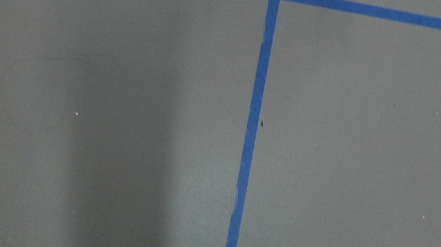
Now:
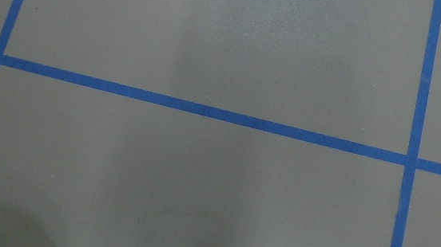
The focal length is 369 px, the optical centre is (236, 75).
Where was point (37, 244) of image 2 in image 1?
out of view
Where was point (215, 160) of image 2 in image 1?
[77, 3]
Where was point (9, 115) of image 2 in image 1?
out of view
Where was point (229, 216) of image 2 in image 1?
[97, 56]
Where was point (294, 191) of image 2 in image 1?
[160, 29]
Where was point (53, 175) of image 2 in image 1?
out of view
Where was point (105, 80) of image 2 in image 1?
out of view
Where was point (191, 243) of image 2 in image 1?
[61, 84]
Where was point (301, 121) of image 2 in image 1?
out of view
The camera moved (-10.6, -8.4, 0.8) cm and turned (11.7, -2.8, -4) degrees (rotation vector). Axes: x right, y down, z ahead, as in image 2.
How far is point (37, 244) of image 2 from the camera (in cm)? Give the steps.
In image 1: out of view, so can't triangulate
Depth by eye: about 32.9 cm
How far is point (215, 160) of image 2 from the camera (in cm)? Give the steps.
In image 1: (77, 3)
Lens distortion: small
With the camera's turn undone = (77, 3) rotated by (-11.7, 2.8, 4) degrees = (104, 70)
Disparity in x = 104 - 215 = -111 px
Pixels from centre = 104 - 236 = -132 px
Depth = (focal length * move right - pixels from centre * move ahead) / disparity = (369 * (-10.6) - (-132) * 0.8) / (-111) = (-3911.4 - (-105.6)) / (-111) = -3805.8 / (-111) = 34.3 cm
